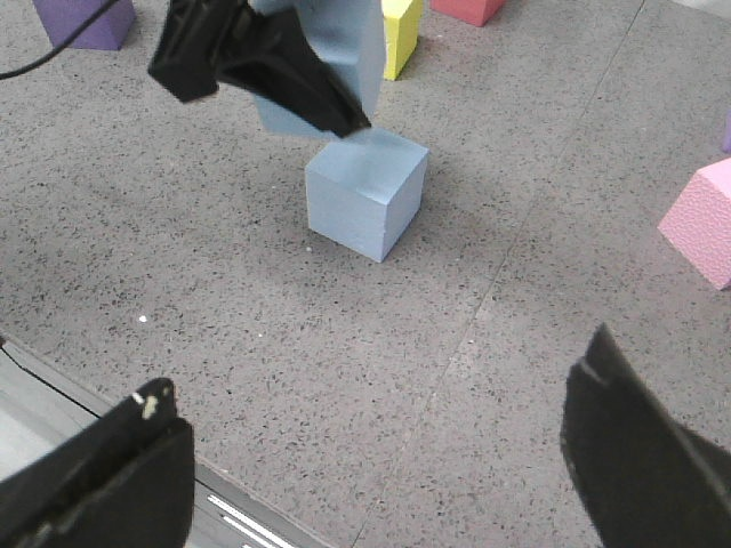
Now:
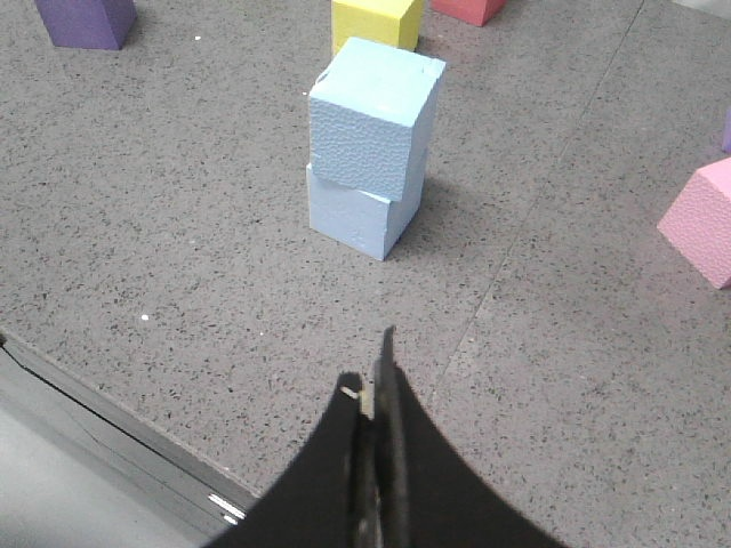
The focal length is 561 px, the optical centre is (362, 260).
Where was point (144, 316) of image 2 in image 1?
[142, 318]
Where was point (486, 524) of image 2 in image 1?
on the gripper
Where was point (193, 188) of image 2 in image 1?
[192, 189]
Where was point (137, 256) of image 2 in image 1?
[135, 257]
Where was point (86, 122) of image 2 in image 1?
[84, 123]
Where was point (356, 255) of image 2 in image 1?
[356, 256]
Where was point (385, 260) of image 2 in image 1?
[384, 261]
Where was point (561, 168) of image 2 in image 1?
[561, 168]
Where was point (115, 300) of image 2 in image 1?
[113, 302]
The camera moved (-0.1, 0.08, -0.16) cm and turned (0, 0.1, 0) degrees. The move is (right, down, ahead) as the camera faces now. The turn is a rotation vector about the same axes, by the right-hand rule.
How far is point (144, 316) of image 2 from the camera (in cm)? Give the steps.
Same point in image 1: (142, 318)
Lens distortion: small
Corrected for the turn = (142, 318) rotated by (0, -0.1, 0) degrees = (141, 318)
Parallax in x = 141 - 144 = -3 px, too small to triangulate
Depth ≈ 35.2 cm
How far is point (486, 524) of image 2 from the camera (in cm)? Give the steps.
Same point in image 1: it moves with the camera, so can't triangulate
Depth ≈ 6.5 cm
